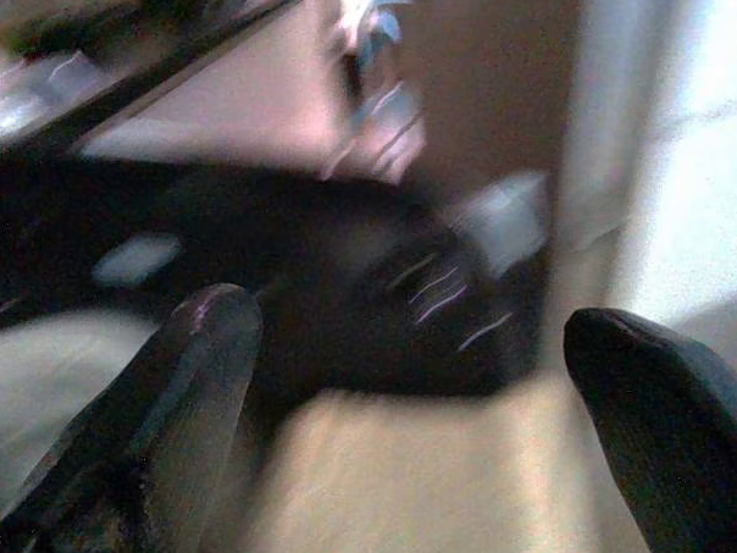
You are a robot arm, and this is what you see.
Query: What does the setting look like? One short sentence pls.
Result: It looks like a cluttered indoor space, though it's too blurred to say which kind of room.
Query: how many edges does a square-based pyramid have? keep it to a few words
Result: eight edges
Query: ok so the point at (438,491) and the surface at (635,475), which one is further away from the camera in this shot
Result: the point at (438,491)
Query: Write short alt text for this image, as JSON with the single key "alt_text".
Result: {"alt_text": "Motion-blurred view past two dark gripper fingers, with a large black shape across the middle and a pale area below it."}
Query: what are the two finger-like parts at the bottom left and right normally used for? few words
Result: gripping and holding objects
